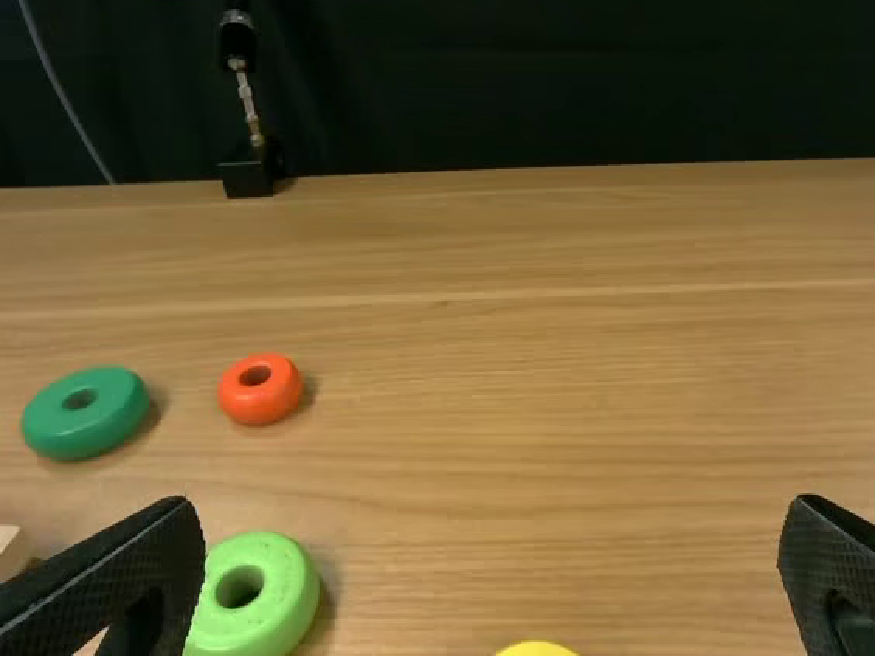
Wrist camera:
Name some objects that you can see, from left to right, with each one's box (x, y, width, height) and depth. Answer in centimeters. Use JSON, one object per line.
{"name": "dark green ring", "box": [22, 366, 128, 95], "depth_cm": 30.5}
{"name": "red-orange ring", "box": [219, 354, 84, 71], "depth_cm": 31.4}

